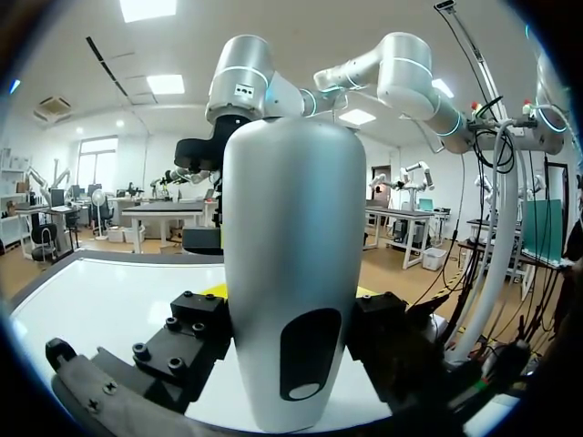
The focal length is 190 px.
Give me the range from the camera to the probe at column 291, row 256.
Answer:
2.4 inches
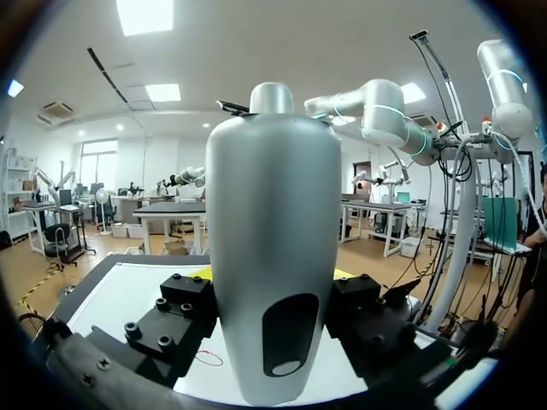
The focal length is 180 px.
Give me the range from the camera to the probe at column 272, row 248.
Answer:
2.4 inches
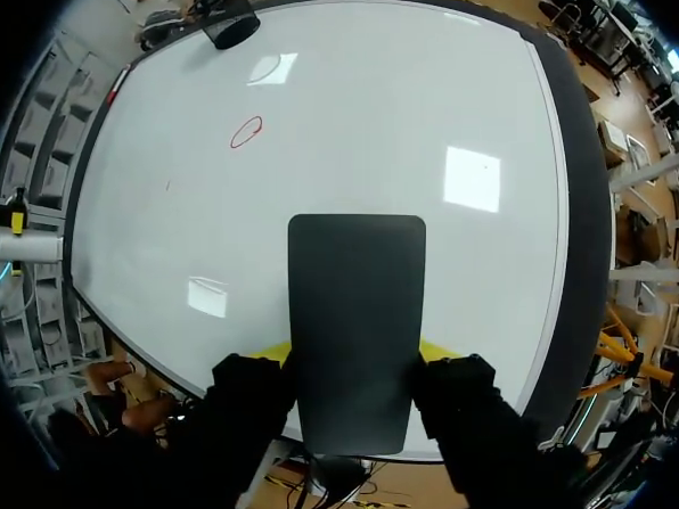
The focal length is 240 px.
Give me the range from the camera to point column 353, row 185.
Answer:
7.7 inches
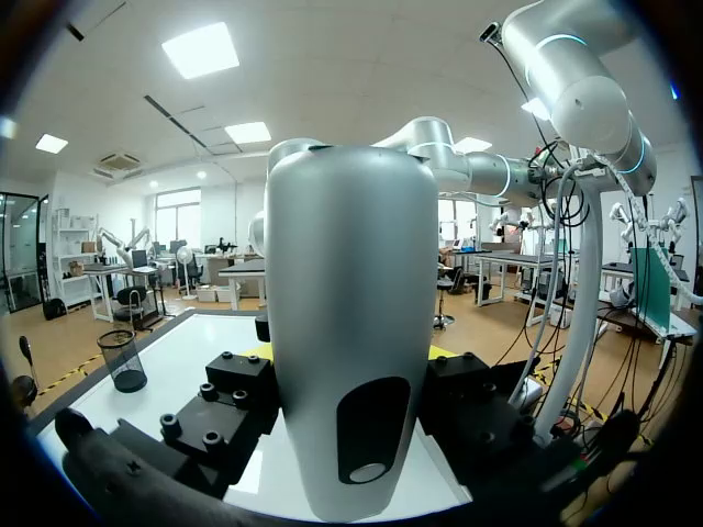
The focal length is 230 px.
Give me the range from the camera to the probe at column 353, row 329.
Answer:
2.4 inches
